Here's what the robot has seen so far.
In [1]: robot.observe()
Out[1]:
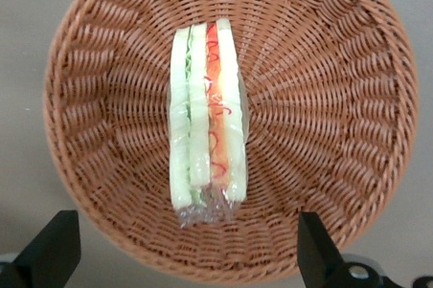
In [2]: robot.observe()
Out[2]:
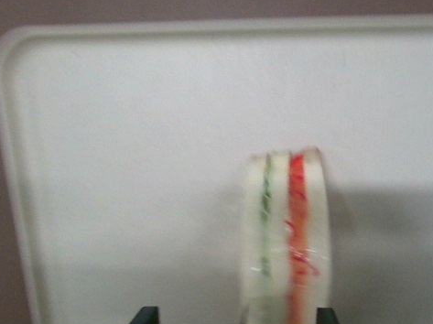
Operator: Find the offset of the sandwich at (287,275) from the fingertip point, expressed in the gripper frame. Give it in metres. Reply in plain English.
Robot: Along the gripper's own axes, the sandwich at (287,275) is offset from the fingertips by 0.023 metres right, 0.011 metres up and 0.028 metres forward.
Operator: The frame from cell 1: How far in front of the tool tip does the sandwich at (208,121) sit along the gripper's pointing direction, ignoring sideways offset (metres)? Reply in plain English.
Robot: Counting only the direction the gripper points, the sandwich at (208,121) is ahead of the jaw tips by 0.082 metres.
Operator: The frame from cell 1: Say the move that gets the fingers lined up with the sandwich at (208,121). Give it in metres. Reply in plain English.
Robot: The planar move that aligns the end effector with the sandwich at (208,121) is 0.006 metres right and 0.025 metres up.
